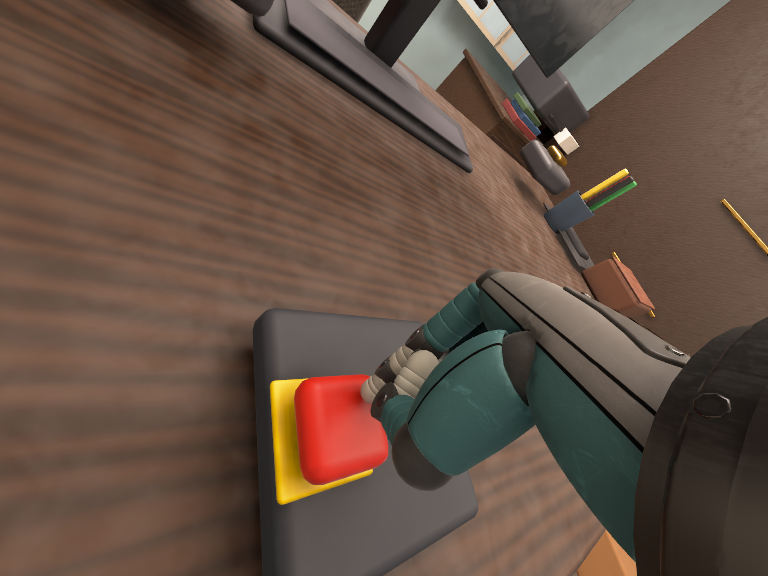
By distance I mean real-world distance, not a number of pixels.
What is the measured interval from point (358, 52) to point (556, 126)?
1.844 m

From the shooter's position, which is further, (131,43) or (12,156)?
(131,43)

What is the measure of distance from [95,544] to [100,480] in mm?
22

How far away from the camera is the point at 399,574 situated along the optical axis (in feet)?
0.627

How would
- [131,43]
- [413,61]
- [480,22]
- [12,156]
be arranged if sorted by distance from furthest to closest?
[413,61] → [480,22] → [131,43] → [12,156]

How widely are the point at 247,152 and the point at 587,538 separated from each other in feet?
1.702

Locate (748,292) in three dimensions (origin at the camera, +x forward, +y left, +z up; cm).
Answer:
(137.6, -160.4, -2.0)

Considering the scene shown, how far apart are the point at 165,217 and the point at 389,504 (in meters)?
0.216

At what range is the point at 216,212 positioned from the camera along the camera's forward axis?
0.225 metres

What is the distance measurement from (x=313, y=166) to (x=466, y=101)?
6.532 ft

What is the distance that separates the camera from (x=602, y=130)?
1890mm

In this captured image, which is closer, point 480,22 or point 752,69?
point 752,69

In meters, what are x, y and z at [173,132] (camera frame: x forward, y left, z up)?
(0.232, 0.156, 0.115)

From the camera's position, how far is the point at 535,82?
72.21 inches

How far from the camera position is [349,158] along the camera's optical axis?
1.247ft

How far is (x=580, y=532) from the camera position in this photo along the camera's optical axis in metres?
0.334

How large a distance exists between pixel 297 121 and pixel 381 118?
8.00 inches

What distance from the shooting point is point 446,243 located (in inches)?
17.56

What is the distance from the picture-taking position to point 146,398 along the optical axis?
0.497 ft

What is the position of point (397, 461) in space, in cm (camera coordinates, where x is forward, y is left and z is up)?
(8.6, -0.4, -4.7)

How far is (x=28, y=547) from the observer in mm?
111

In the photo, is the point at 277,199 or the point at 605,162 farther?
the point at 605,162

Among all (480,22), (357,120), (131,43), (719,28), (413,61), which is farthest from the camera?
(413,61)
